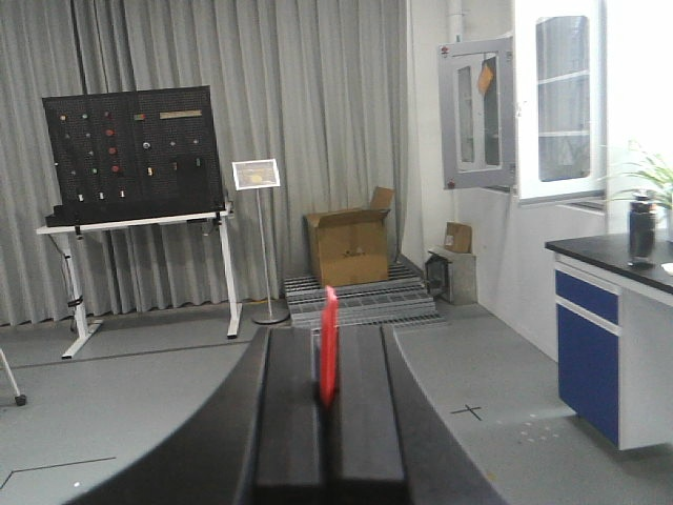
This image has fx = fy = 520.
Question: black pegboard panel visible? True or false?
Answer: True

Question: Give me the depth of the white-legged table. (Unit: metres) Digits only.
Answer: 3.20

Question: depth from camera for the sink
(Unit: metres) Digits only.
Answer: Not found

